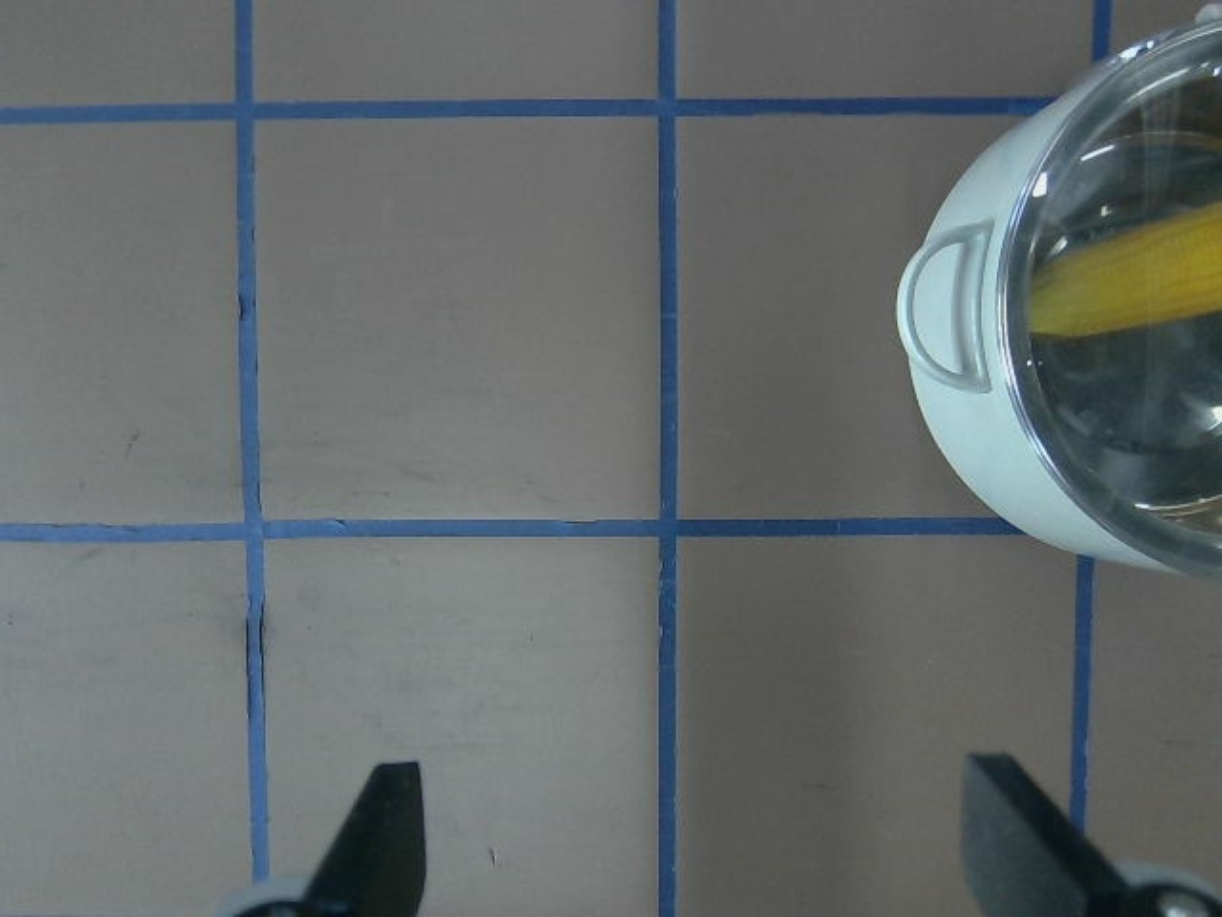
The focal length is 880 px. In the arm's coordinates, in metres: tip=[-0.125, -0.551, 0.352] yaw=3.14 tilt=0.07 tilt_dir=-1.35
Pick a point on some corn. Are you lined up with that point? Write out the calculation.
Corn: at (1152, 276)
Where the gripper would land: (648, 540)
Gap right in the image ~ 0.237 m
Gap up in the image ~ 0.134 m
Image right, in the arm's axes = (cos(yaw), sin(yaw)) = (cos(3.14), sin(3.14)) = (-1.000, 0.002)
Image up, in the arm's axes = (-sin(yaw), cos(yaw)) = (-0.002, -1.000)
Move = gap right * image right + gap up * image up = 0.237 * (-1.000, 0.002) + 0.134 * (-0.002, -1.000) = (-0.237, -0.134) m
New position = tip + move = (-0.125, -0.551) + (-0.237, -0.134) = (-0.362, -0.685) m
Length of the move = sqrt((-0.237)**2 + (-0.134)**2) = 0.272 m
Lined up (within 0.02 m)? 0.272 >= 0.02, so no
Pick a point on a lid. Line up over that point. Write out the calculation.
Lid: at (1114, 253)
Where the gripper would land: (648, 540)
Gap right in the image ~ 0.223 m
Gap up in the image ~ 0.146 m
Image right, in the arm's axes = (cos(yaw), sin(yaw)) = (cos(3.14), sin(3.14)) = (-1.000, 0.002)
Image up, in the arm's axes = (-sin(yaw), cos(yaw)) = (-0.002, -1.000)
Move = gap right * image right + gap up * image up = 0.223 * (-1.000, 0.002) + 0.146 * (-0.002, -1.000) = (-0.223, -0.146) m
New position = tip + move = (-0.125, -0.551) + (-0.223, -0.146) = (-0.348, -0.697) m
Length of the move = sqrt((-0.223)**2 + (-0.146)**2) = 0.267 m
Lined up before moving (within 0.02 m)? 0.267 >= 0.02, so no
